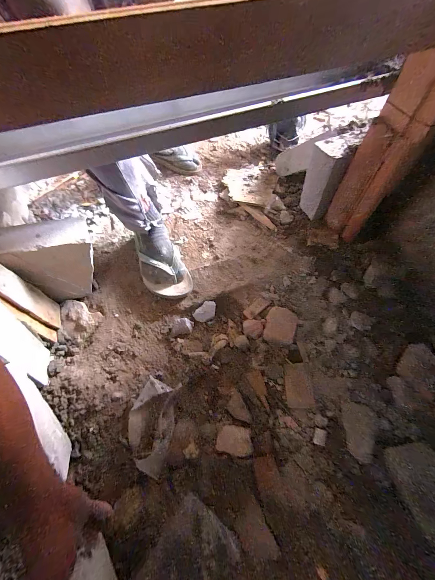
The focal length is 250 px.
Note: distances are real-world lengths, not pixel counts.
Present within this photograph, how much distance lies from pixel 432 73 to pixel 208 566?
0.868 m

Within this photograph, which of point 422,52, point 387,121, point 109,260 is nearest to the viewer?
point 422,52

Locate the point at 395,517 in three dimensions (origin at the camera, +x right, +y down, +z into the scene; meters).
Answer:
(0.293, 0.375, 0.409)

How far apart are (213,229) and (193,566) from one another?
0.737m

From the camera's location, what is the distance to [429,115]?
411mm

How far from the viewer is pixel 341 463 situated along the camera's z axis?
0.464 m

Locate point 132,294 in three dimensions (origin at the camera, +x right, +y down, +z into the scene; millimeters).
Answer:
(-219, 12, 635)

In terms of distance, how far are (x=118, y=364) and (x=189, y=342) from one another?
0.166 metres

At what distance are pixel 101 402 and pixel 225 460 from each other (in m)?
0.275

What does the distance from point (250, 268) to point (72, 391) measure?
0.501 meters

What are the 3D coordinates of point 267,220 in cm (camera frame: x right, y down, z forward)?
(15.0, -20.8, 74.2)

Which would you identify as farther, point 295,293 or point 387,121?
point 295,293

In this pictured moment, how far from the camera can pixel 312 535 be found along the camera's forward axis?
42.0cm

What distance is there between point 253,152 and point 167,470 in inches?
40.97

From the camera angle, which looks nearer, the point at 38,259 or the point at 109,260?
the point at 38,259

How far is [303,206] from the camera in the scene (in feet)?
2.410

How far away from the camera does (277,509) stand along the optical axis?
0.442 m

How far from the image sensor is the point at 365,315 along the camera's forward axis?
0.603 metres

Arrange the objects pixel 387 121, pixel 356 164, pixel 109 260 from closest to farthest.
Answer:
pixel 387 121, pixel 356 164, pixel 109 260

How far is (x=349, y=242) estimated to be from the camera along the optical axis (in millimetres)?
665

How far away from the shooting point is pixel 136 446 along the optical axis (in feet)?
1.570

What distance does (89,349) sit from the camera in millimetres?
568
